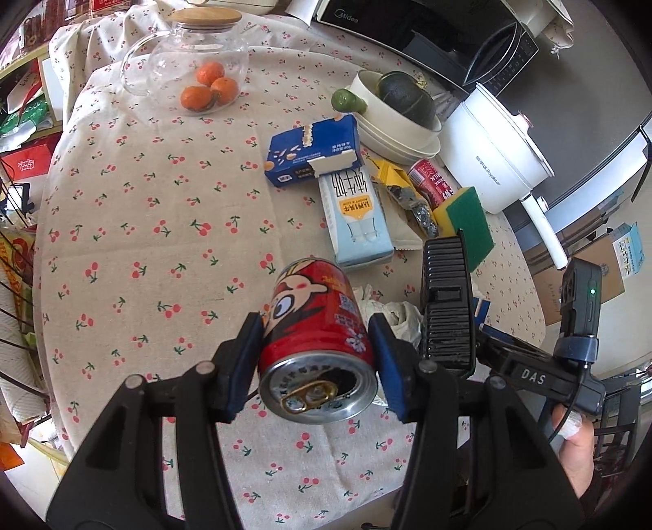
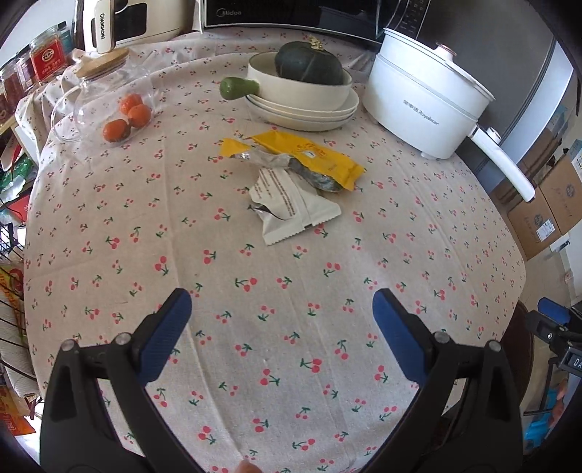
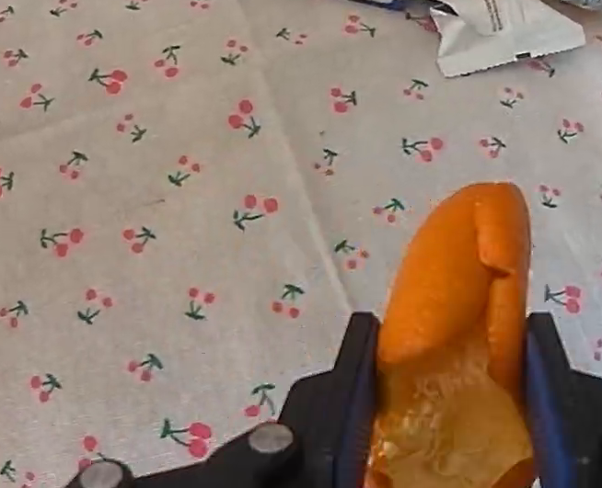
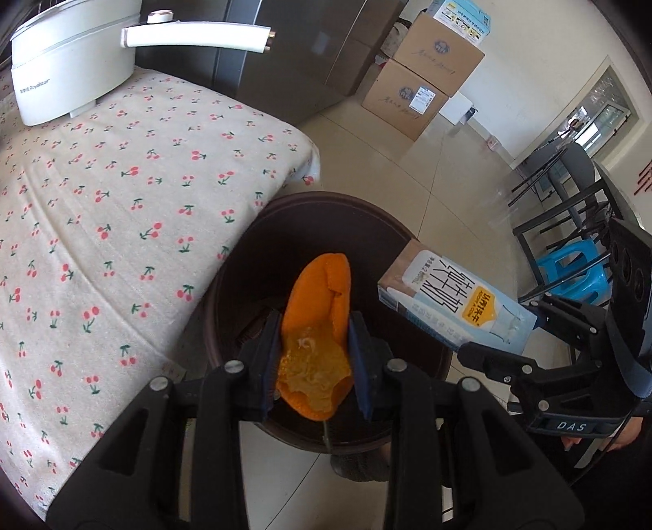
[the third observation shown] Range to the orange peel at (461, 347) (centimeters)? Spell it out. ten centimetres
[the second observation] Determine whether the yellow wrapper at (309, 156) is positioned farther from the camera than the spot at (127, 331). yep
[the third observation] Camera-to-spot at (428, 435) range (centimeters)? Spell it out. ten centimetres
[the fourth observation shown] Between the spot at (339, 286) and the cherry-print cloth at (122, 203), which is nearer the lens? the spot at (339, 286)
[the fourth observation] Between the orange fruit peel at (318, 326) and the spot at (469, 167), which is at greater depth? the spot at (469, 167)
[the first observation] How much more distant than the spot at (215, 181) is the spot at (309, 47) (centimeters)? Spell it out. ten centimetres
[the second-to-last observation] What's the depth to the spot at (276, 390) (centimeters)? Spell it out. nineteen centimetres
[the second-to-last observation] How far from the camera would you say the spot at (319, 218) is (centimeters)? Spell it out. twenty-two centimetres
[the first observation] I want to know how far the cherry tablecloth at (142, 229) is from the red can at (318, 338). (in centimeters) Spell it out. eighteen centimetres
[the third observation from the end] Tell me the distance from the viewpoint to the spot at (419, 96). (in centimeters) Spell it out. twenty-four centimetres
